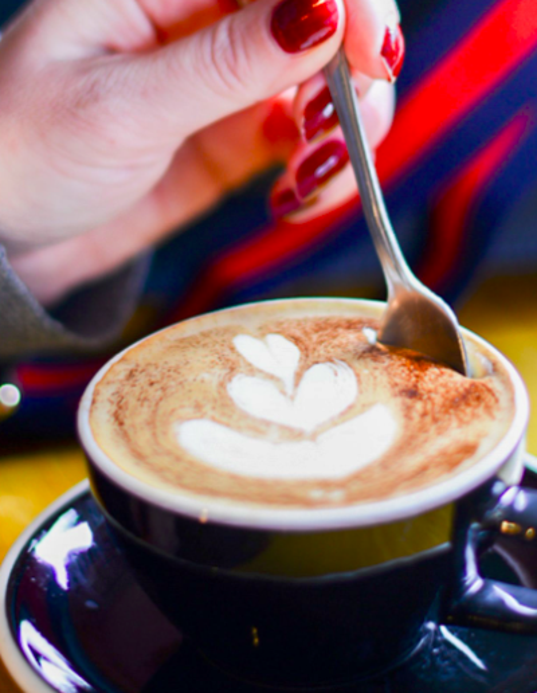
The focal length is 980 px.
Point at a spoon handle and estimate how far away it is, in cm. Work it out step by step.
Location: (365, 172)
Endpoints: (336, 54), (398, 282)
Apparent size = √((398 − 336)² + (282 − 54)²) = 236 px
Real size ≈ 6.1 cm
Depth = focal length × real size / apparent size = 980 × 6.1 / 236 = 25.3 cm
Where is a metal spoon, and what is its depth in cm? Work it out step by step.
Location: (403, 288)
Endpoints: (328, 65), (462, 374)
Apparent size = √((462 − 328)² + (374 − 65)²) = 337 px
Real size ≈ 8.0 cm
Depth = focal length × real size / apparent size = 980 × 8.0 / 337 = 23.3 cm
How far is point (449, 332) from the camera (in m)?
0.22
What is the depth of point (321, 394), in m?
0.21
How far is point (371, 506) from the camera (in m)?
0.17
